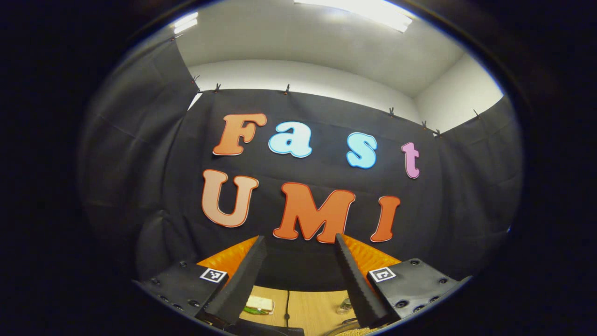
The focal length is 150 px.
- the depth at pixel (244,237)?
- Estimated at 68.3 centimeters.
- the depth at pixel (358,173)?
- Estimated at 75.9 centimeters.
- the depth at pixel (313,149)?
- Estimated at 79.6 centimeters.
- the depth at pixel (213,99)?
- Estimated at 84.7 centimeters.
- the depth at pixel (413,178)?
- Estimated at 75.3 centimeters.
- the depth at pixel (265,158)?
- Estimated at 77.4 centimeters.
